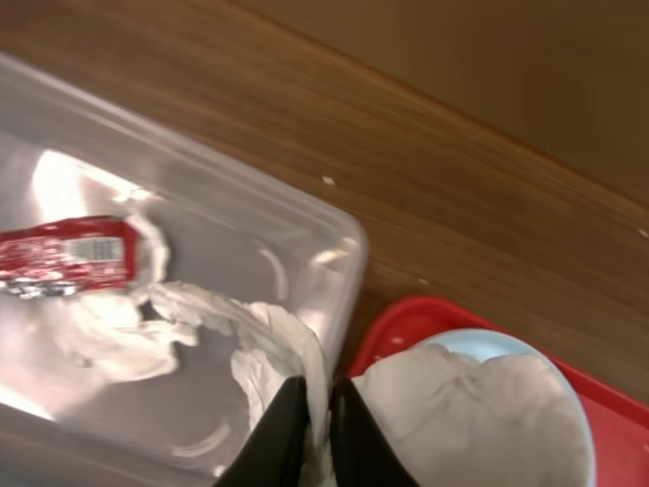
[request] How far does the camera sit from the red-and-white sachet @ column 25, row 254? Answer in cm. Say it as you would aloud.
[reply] Twenty-six centimetres
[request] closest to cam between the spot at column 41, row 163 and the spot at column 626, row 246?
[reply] The spot at column 41, row 163
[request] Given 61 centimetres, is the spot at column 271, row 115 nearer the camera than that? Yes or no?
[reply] Yes
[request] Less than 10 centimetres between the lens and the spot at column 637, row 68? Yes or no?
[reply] No
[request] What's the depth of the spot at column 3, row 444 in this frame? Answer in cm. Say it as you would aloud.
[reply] Twenty-seven centimetres
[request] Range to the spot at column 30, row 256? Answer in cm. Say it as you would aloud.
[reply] Twenty-six centimetres
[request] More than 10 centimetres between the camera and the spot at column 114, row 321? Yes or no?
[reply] Yes
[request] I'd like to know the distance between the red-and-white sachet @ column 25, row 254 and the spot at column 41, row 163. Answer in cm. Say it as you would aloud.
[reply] Seven centimetres
